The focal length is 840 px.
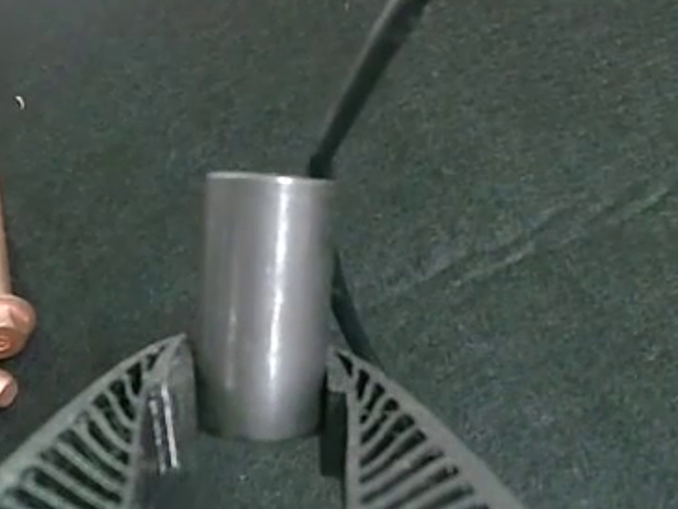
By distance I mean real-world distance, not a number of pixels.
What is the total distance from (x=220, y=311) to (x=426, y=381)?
0.104m

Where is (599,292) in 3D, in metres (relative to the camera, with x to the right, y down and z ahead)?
(0.064, 0.009, 0.215)

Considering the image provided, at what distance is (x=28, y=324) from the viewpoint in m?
0.228

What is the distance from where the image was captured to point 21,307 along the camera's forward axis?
0.226 m

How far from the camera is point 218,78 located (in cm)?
28.0

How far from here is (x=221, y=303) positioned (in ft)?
0.380

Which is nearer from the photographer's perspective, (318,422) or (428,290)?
(318,422)

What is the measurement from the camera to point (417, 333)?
21.8 cm

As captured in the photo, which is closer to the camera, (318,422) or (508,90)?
(318,422)

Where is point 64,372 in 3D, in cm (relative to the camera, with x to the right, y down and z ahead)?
(-7.5, 3.2, 22.7)

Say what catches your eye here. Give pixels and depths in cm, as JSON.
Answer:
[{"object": "upright dark sleeve", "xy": [266, 285], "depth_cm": 11.4}]

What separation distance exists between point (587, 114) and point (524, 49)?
3.3 centimetres

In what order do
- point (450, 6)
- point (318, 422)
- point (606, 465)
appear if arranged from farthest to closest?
point (450, 6)
point (606, 465)
point (318, 422)

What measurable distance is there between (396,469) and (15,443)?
0.151 m

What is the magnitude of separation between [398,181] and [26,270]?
113 millimetres

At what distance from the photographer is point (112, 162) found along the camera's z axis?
10.47 inches

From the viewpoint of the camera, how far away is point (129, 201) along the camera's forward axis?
0.256 meters

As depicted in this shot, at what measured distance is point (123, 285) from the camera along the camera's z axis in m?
0.239
